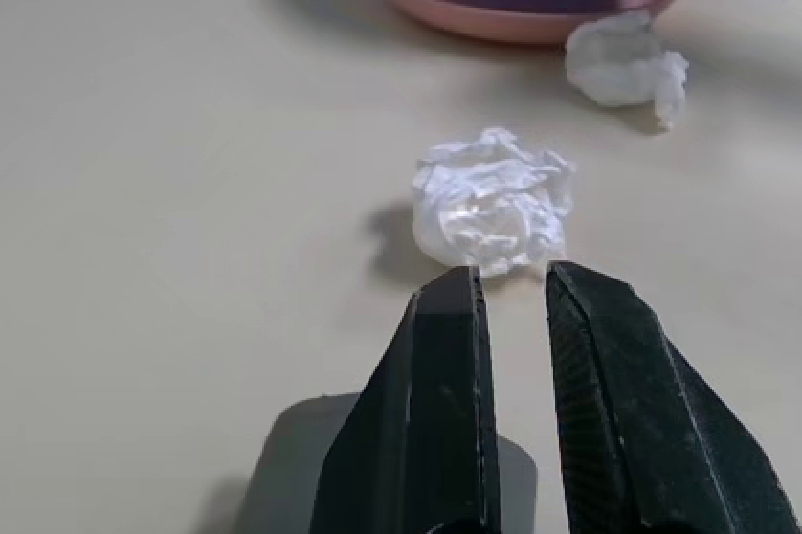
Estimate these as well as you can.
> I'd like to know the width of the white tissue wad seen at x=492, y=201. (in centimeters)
5.5cm
